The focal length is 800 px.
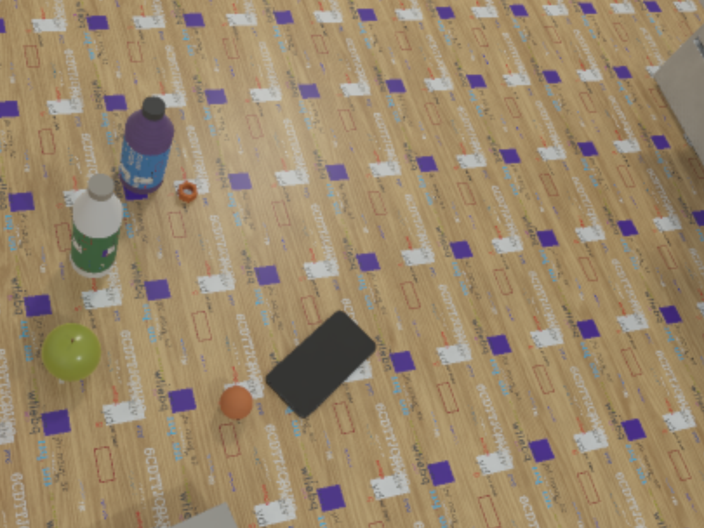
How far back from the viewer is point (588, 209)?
4.527ft

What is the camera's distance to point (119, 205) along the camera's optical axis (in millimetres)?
932

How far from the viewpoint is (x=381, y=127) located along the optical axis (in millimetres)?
1317

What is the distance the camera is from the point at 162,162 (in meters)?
1.062

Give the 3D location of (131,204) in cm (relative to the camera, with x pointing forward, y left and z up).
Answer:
(109.6, 31.2, 8.5)

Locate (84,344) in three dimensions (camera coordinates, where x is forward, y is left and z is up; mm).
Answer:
(914, 319, -97)

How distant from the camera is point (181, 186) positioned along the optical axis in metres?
1.122

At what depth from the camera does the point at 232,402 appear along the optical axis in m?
0.970

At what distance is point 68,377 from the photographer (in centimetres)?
91.4

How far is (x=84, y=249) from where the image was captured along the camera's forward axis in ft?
3.152

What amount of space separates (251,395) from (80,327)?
228mm

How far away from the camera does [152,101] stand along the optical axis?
39.16 inches

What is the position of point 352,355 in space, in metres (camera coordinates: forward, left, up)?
(1.094, 0.002, -0.125)
